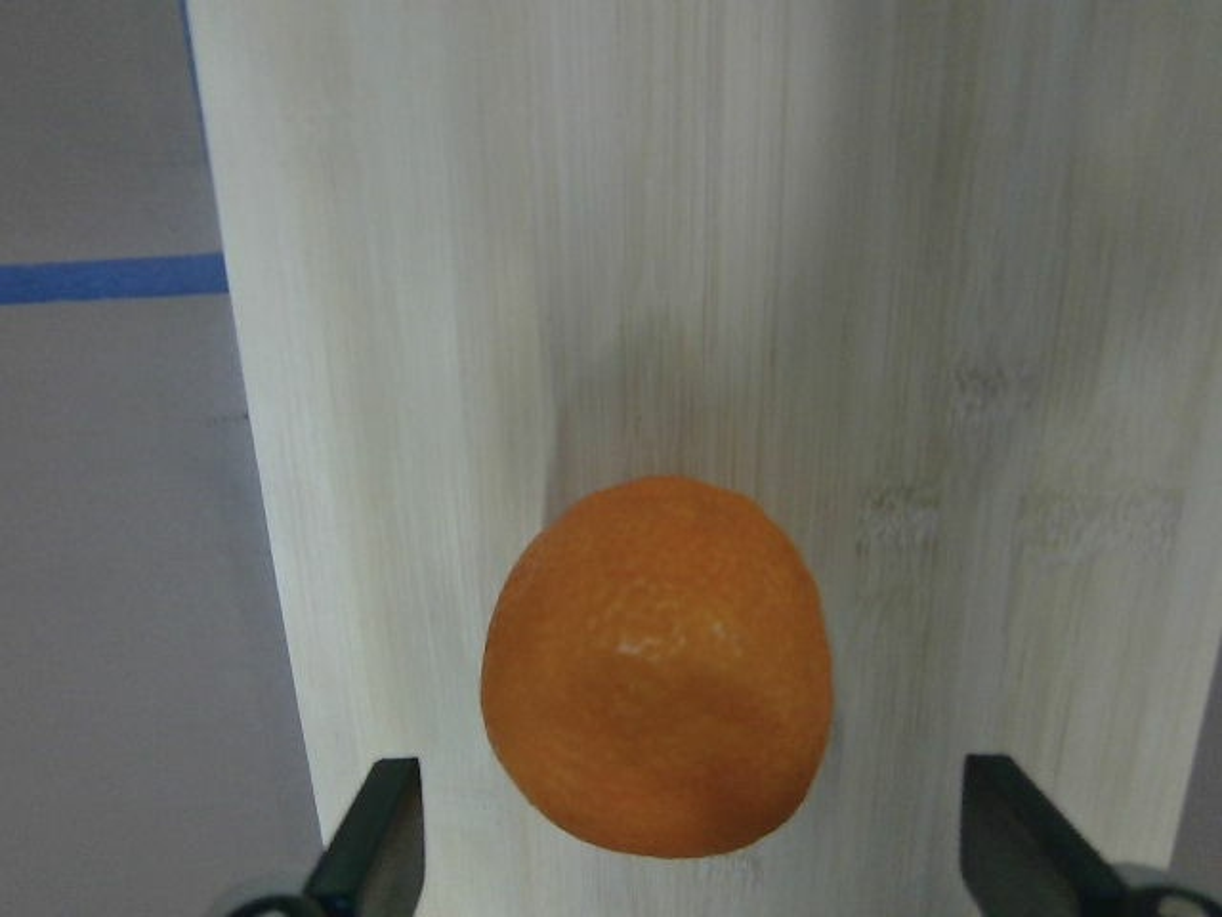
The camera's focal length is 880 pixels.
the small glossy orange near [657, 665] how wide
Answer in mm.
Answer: The small glossy orange near [657, 665]: about 57 mm.
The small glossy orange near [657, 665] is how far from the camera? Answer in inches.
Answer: Close to 5.1 in.
